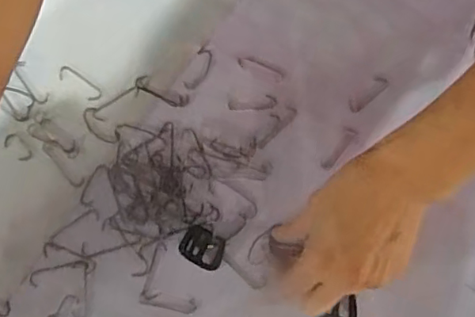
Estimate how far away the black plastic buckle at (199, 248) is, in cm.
42.5
